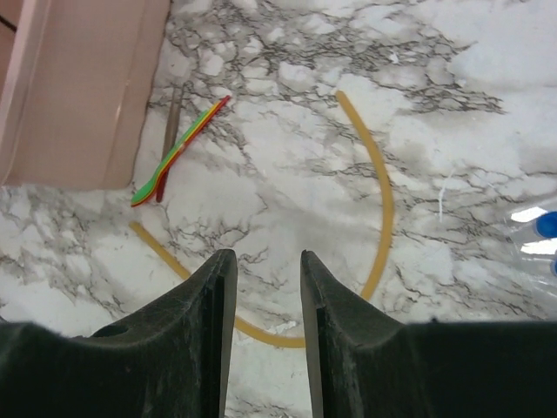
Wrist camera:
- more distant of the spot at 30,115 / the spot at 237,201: The spot at 237,201.
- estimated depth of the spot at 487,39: 0.272 meters.
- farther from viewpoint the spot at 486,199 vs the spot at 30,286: The spot at 30,286.
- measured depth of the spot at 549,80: 0.253 meters.
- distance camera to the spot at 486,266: 0.256 meters.
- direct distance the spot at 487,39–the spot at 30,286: 0.524 meters.
